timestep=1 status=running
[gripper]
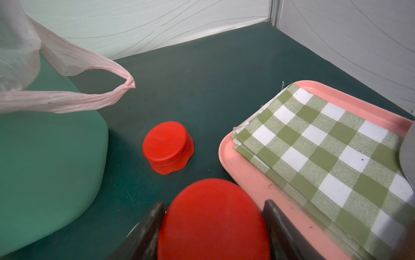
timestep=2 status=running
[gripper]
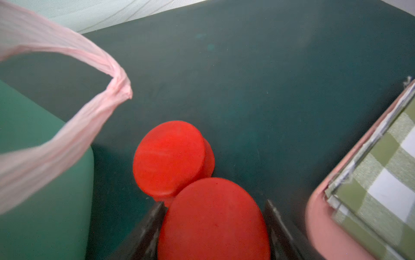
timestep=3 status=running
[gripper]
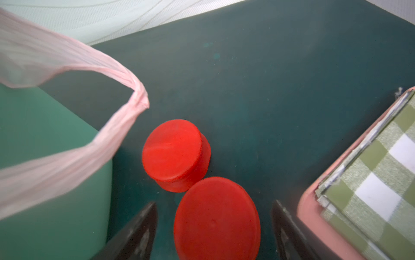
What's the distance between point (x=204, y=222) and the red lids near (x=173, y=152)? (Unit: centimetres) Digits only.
6.3
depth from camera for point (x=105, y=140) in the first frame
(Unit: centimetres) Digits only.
23.7
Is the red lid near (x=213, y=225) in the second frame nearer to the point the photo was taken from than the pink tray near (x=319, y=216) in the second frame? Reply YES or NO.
YES
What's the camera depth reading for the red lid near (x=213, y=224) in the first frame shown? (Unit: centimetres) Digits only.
7.5
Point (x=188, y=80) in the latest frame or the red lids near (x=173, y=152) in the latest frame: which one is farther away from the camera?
point (x=188, y=80) in the latest frame
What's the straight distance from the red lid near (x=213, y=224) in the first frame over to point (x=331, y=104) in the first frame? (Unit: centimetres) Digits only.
25.9
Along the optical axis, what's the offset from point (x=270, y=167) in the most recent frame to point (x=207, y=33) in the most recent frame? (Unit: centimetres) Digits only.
15.8
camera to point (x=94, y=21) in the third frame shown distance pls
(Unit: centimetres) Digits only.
36.4
